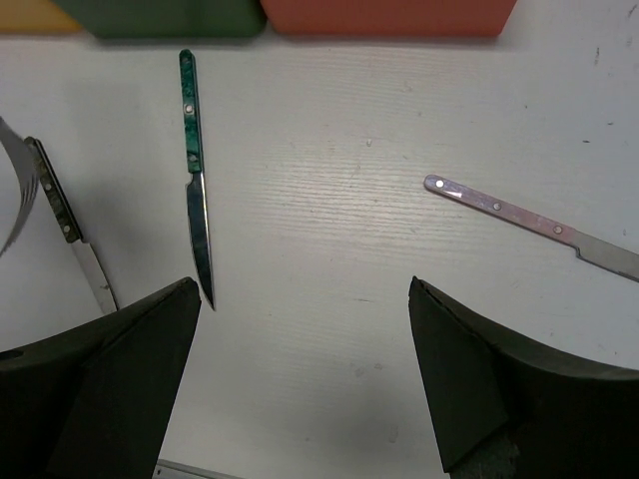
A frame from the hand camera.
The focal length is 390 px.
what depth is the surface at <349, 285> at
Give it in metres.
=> around 0.313 metres
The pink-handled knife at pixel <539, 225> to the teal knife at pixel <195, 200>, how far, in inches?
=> around 11.0 inches
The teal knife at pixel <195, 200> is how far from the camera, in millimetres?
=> around 341 millimetres
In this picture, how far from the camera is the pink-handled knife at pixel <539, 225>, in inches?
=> around 11.5 inches
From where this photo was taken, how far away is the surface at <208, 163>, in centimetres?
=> around 34.4 centimetres
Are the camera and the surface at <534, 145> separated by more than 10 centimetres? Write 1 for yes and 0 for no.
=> 1
